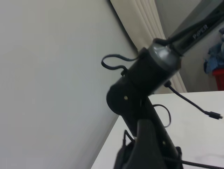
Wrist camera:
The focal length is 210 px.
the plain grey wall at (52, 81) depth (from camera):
26.1 inches
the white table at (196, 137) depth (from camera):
25.6 inches
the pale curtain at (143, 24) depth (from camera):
37.1 inches
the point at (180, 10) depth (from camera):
43.2 inches
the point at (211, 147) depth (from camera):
23.9 inches
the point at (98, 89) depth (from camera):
33.3 inches
